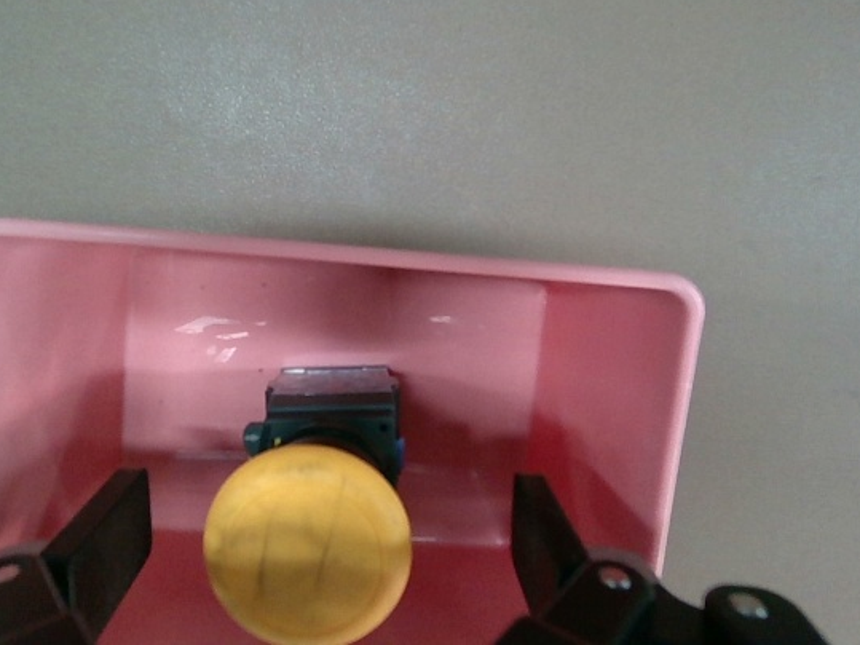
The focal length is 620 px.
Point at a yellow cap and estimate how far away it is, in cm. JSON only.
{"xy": [307, 537], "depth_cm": 11.0}
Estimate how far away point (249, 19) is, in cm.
17.8
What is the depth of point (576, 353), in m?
0.17
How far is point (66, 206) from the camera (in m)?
0.18
